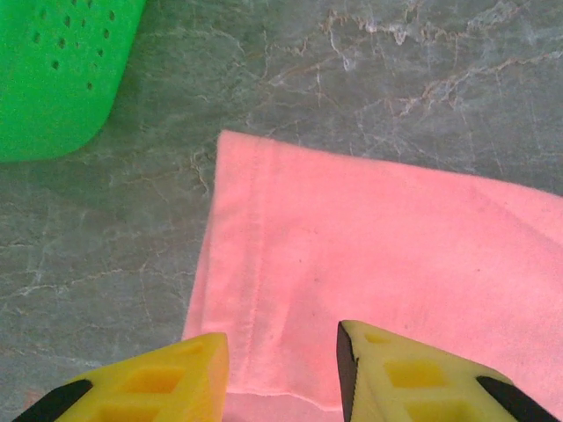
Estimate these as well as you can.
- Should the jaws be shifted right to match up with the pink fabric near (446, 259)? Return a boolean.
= true
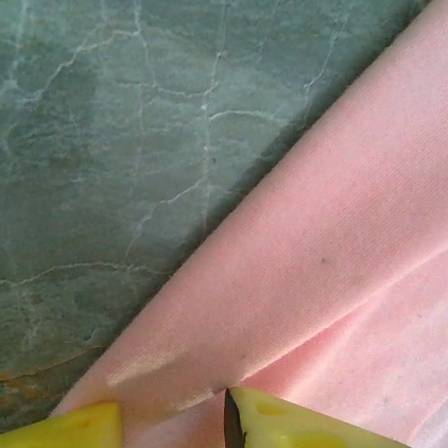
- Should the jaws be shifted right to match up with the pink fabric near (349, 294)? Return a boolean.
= true
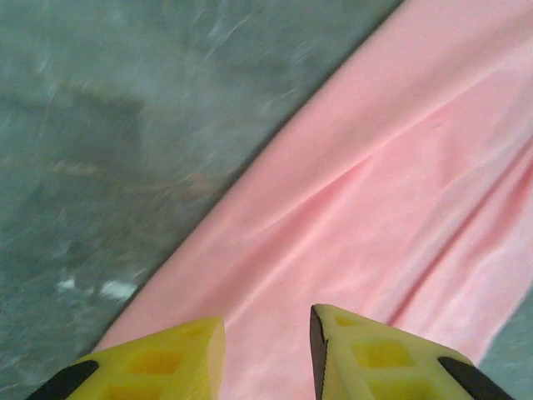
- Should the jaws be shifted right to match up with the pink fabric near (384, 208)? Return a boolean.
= true
